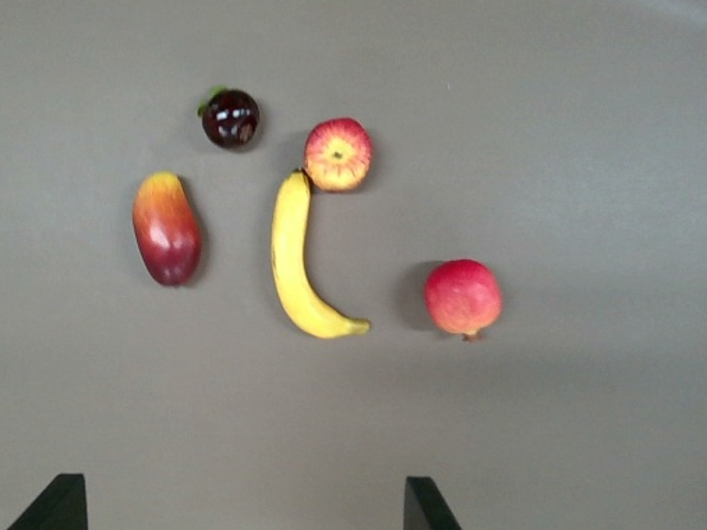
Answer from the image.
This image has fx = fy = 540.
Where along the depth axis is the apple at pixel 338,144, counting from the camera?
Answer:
53.3 centimetres
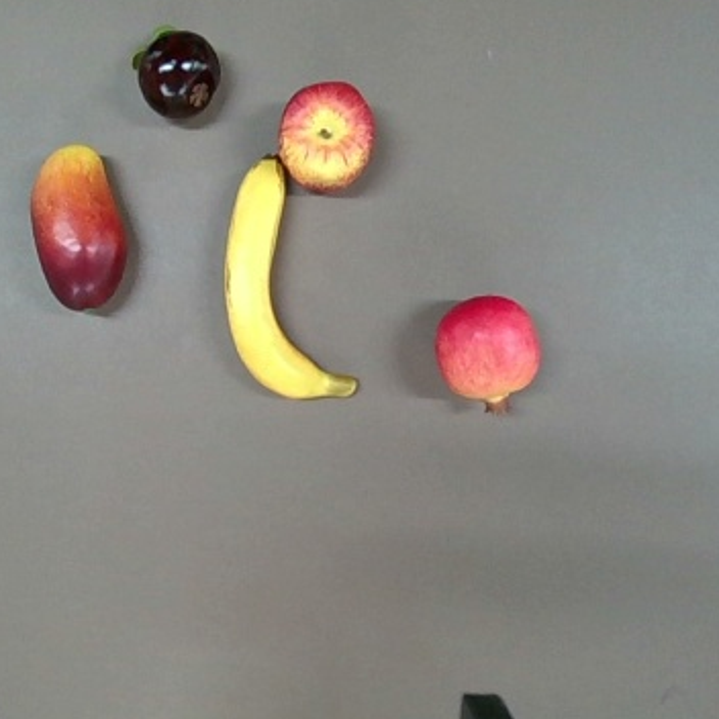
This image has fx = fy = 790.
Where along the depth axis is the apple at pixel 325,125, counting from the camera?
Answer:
55.4 centimetres
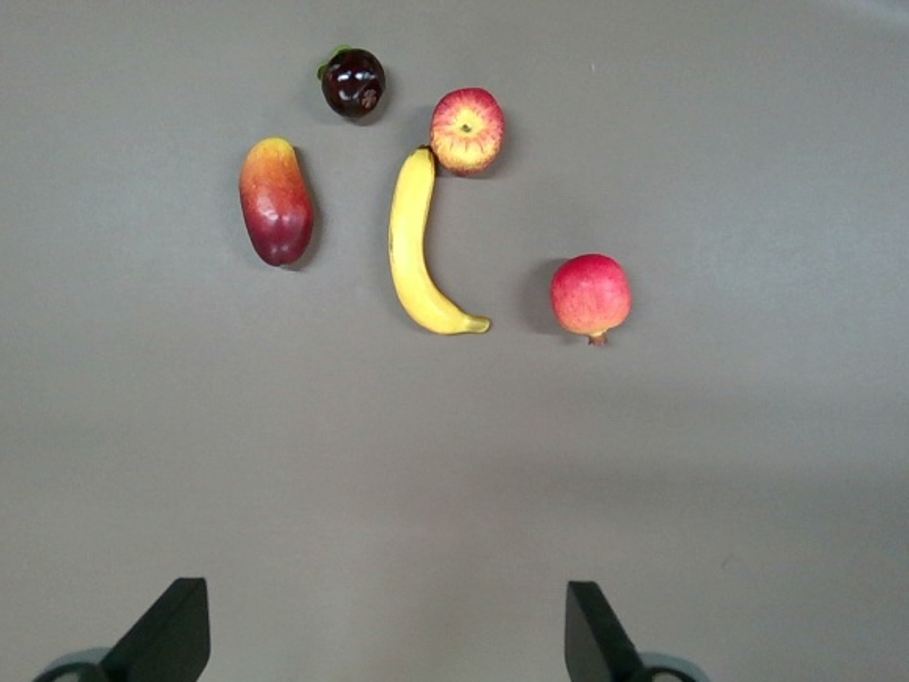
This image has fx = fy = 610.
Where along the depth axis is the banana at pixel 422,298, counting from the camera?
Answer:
60.3 centimetres
